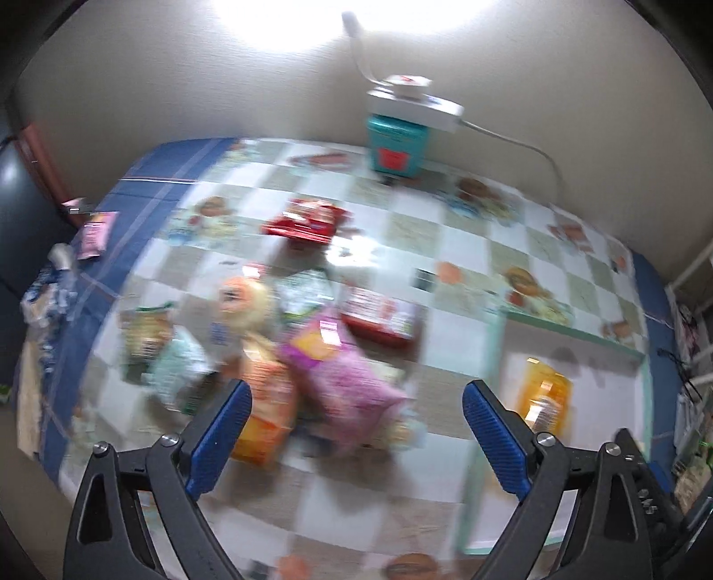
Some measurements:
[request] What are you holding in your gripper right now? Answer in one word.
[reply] Nothing
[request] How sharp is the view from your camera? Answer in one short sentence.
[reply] The image is blurry, especially around the items on the table.
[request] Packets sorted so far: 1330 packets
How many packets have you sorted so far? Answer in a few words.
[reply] 1330 packets
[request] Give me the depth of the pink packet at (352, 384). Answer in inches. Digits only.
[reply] 7.1
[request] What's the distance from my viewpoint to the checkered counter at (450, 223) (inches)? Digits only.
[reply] 12.9
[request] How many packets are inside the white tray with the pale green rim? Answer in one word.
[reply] One
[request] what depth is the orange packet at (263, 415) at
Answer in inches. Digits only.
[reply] 7.4
